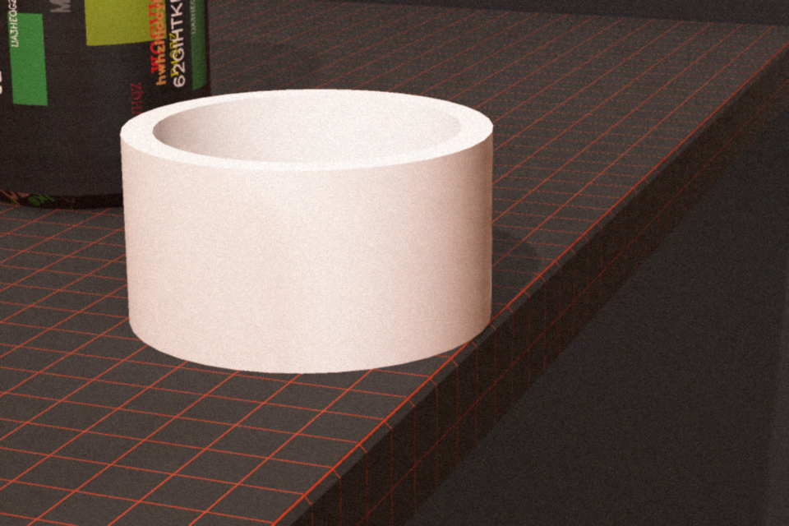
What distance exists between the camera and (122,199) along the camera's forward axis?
22.84 inches

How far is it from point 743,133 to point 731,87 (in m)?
0.020

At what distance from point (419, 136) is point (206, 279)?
0.277ft

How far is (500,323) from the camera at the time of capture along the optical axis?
48.0 centimetres

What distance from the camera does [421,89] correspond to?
754mm

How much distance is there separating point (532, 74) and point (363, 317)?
1.186 ft

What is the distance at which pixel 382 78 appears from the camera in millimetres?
777

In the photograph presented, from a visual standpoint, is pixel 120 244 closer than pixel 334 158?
No

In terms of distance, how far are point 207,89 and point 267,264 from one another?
177 millimetres

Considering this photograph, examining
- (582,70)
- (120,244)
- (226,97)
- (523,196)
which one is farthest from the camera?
(582,70)

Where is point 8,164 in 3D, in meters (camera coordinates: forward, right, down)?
(0.577, -0.116, -0.030)

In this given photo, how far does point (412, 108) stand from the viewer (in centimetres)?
49.7

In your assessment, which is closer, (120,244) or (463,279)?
(463,279)

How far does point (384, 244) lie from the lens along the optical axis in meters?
0.436

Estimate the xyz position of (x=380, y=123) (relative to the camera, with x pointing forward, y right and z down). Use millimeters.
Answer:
(504, -4, -37)

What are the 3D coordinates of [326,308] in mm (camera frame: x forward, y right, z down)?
(436, -15, 10)

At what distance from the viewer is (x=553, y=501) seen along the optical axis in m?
1.003

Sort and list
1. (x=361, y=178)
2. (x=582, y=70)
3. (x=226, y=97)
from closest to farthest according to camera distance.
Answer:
(x=361, y=178), (x=226, y=97), (x=582, y=70)

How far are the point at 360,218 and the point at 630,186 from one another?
193mm

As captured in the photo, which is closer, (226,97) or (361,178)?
(361,178)

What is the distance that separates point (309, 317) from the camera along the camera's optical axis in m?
0.437

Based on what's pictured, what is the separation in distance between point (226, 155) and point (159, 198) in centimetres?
6.2

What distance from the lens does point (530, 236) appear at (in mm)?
550
